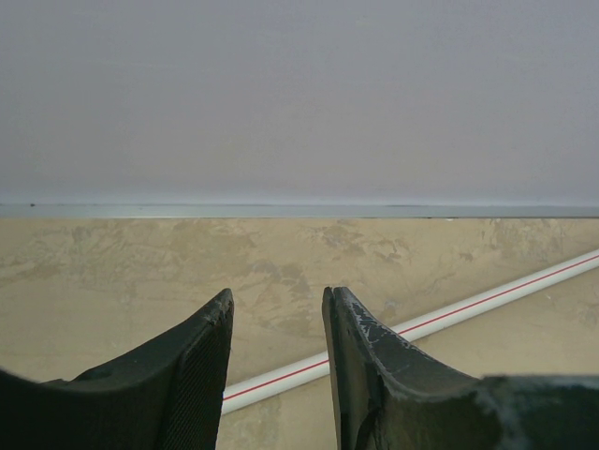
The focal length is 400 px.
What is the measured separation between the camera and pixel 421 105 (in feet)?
1.587

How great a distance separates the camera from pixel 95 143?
48.1cm

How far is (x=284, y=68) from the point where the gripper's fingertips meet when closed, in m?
0.333

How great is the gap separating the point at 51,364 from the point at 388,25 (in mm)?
497

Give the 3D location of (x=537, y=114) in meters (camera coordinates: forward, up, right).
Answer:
(0.518, 0.145, 0.313)

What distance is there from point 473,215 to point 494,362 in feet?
0.797

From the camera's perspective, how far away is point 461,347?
0.523m

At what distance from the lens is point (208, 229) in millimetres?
556

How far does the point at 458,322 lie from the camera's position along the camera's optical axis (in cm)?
54.2

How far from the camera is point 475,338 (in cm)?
53.3

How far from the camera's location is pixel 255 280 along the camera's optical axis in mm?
526

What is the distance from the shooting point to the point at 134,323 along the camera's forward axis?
47.1 centimetres

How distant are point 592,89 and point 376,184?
0.296m

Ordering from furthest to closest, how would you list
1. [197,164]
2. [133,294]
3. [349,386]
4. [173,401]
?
[197,164] → [133,294] → [349,386] → [173,401]

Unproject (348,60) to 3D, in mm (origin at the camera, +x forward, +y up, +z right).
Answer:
(421, 172, 52)

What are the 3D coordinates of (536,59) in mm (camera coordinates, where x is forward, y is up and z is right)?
(445, 186, 268)

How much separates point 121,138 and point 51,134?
7.4cm

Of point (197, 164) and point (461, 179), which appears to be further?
point (461, 179)

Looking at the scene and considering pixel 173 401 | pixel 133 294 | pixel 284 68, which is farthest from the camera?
pixel 133 294

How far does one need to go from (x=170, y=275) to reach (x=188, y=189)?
4.92 inches

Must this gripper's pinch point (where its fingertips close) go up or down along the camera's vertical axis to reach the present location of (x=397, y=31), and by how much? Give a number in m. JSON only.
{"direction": "up", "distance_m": 0.219}

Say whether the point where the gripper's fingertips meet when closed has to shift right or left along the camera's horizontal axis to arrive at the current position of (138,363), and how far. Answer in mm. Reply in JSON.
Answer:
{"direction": "left", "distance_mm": 28}

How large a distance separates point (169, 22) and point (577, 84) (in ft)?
1.555

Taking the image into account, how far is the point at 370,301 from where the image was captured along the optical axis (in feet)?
1.763

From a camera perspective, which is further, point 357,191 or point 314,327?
point 357,191

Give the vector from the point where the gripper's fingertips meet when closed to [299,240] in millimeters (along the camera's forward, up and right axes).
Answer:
(424, 5, 4)
